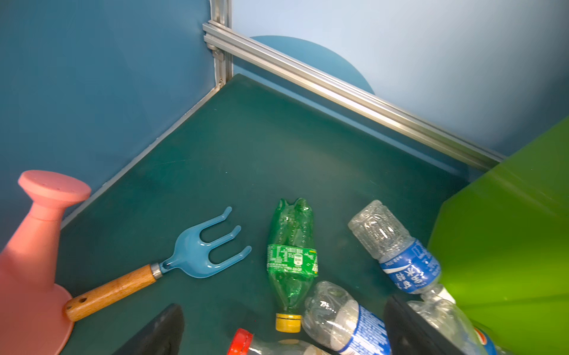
- If a flashlight at the blue hand fork @ <200, 255> were aimed straight at the green bottle @ <290, 245>, which way across the photo would its beam point, left or right?
- Right
- If a card slides sideways across the lens and the green bottle @ <290, 245> is still visible after the blue hand fork @ <200, 255> is hidden, which side did the card come from, left or right?
- Left
